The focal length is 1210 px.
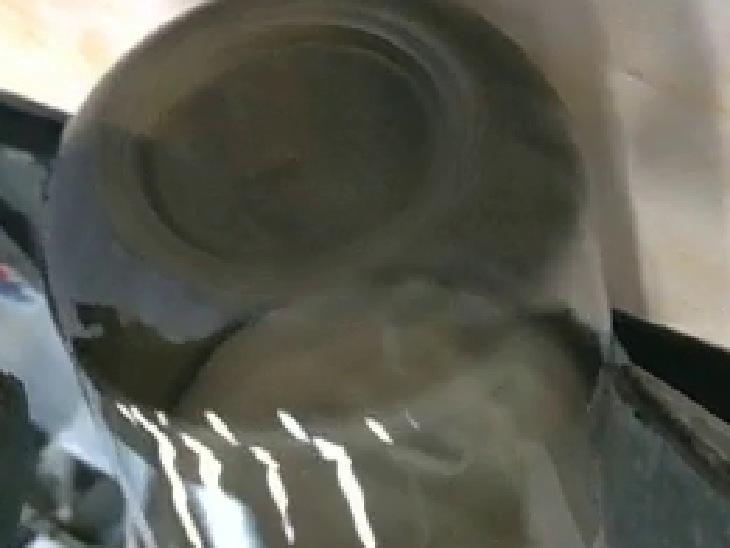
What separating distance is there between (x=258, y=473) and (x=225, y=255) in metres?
0.024

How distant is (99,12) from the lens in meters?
0.223

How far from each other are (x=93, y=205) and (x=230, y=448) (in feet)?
0.107

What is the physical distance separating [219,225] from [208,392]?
19 millimetres

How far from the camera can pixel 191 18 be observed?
14.8 centimetres

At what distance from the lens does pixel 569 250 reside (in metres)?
0.136

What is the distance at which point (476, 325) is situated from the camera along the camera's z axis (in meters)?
0.127

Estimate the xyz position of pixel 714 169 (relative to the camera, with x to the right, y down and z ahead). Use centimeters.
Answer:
(4.5, -1.4, 15.5)

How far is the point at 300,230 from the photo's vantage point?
0.432ft

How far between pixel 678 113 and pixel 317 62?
0.148 ft

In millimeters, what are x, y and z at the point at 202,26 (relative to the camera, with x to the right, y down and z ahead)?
(-20, -30, 146)

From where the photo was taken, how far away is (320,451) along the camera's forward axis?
126mm

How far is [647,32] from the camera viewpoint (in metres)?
0.139

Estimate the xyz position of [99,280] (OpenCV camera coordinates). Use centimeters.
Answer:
(-3.0, 0.1, 13.5)

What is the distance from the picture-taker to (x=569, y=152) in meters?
0.139

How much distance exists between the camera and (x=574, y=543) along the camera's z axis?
150 millimetres

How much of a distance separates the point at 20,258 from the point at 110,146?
29.6cm
